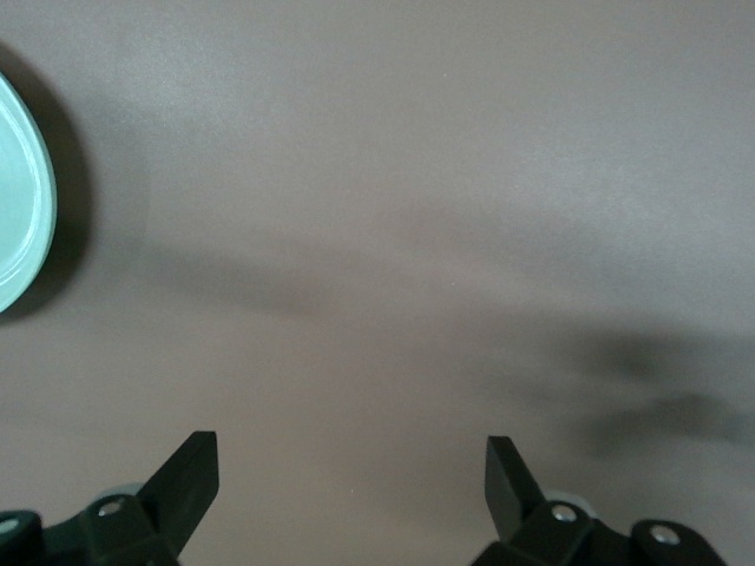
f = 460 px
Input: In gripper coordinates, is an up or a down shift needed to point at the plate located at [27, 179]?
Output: up
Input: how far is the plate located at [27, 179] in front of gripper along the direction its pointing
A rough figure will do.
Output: 0.13 meters
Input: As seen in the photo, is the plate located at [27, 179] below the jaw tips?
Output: no
